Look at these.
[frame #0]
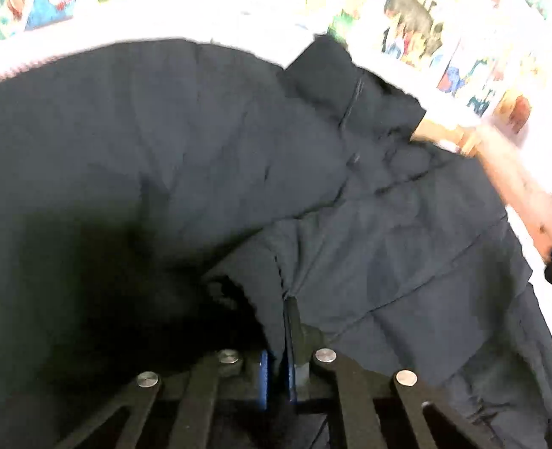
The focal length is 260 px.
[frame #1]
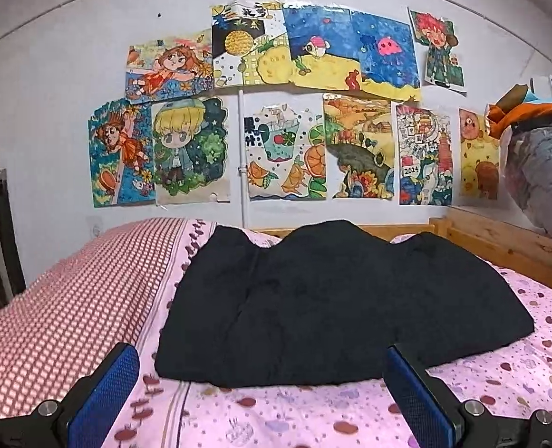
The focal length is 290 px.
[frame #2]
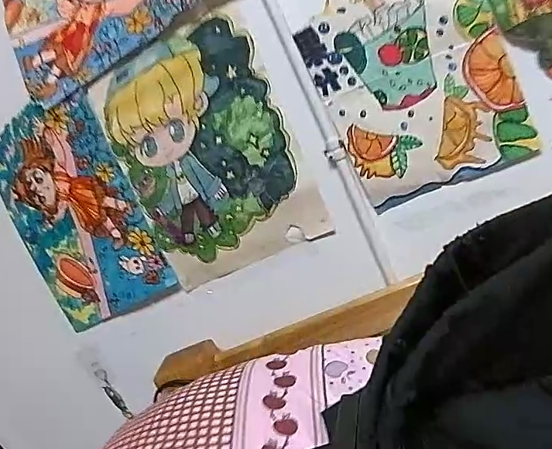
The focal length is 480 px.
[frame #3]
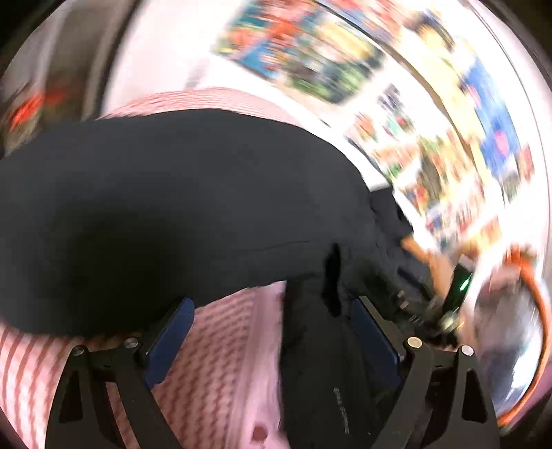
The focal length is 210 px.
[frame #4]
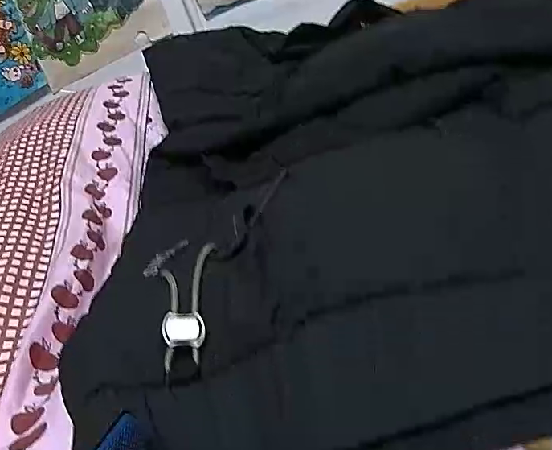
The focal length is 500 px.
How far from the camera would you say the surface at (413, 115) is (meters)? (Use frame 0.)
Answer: 0.279 m
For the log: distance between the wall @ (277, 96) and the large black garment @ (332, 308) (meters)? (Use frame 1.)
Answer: 0.795 m
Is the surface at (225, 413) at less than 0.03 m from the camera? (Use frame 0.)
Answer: nope
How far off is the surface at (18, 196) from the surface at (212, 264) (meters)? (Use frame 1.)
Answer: 1.141 m
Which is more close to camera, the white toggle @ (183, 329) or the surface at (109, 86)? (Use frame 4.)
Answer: the white toggle @ (183, 329)
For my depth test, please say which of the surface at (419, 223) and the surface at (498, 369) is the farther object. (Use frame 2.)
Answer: the surface at (419, 223)
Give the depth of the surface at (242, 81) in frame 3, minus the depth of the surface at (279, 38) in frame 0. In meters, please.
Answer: 0.151 m
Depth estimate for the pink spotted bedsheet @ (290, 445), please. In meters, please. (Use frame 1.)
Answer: 0.170 m
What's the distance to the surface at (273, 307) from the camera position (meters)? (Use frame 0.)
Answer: 0.097 m
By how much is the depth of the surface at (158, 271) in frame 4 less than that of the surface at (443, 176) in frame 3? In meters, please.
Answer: 0.432 m
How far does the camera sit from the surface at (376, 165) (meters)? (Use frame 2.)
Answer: 0.641 m
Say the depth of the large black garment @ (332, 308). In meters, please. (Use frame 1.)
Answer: 0.303 m
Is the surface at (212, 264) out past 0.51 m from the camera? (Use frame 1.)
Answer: nope
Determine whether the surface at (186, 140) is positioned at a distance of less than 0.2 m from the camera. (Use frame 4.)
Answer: nope
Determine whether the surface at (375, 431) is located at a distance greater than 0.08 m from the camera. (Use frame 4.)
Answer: yep
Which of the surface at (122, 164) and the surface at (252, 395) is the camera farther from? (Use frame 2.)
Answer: the surface at (122, 164)
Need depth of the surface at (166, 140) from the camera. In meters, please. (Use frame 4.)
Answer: 0.424 m
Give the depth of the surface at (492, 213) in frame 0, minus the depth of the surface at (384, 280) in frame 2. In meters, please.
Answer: -0.434 m
